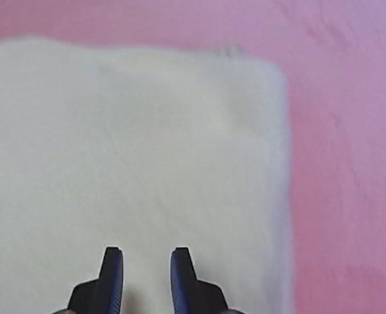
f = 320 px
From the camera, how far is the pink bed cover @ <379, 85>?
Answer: about 28.7 cm
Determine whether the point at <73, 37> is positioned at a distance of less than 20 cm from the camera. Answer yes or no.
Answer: no
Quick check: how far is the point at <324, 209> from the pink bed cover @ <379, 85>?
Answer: about 17.2 cm
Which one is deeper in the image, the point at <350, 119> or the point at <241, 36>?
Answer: the point at <241, 36>
